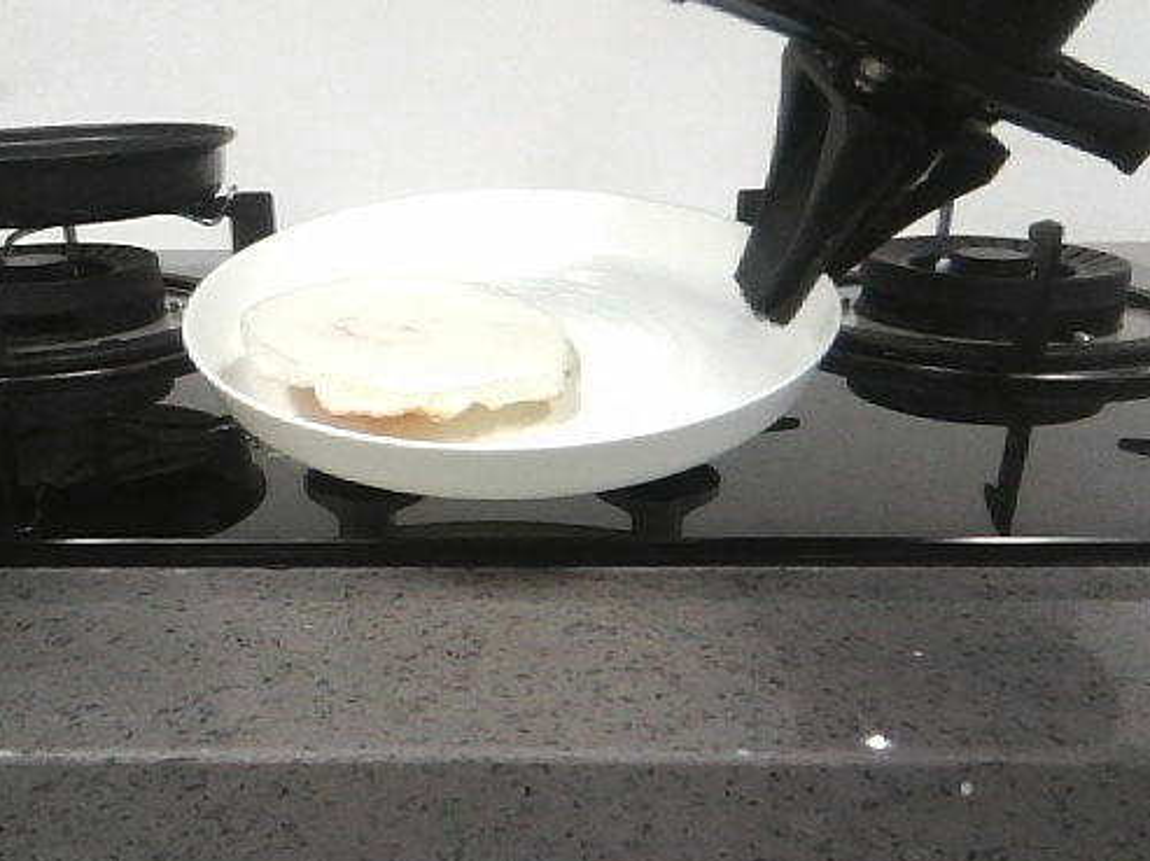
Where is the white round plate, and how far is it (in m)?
(435, 332), 0.424 m
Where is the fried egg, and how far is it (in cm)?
(435, 332), 42.4 cm
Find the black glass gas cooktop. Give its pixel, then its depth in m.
(22, 395), 0.449 m
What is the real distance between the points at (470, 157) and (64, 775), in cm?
61.9
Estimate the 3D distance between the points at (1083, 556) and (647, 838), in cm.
15.6
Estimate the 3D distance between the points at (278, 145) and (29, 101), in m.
0.167
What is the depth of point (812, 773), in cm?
23.2
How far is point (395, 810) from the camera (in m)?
0.236
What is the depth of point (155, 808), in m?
0.237
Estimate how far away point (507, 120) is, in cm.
75.4
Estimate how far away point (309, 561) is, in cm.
31.2
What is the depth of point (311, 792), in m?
0.235
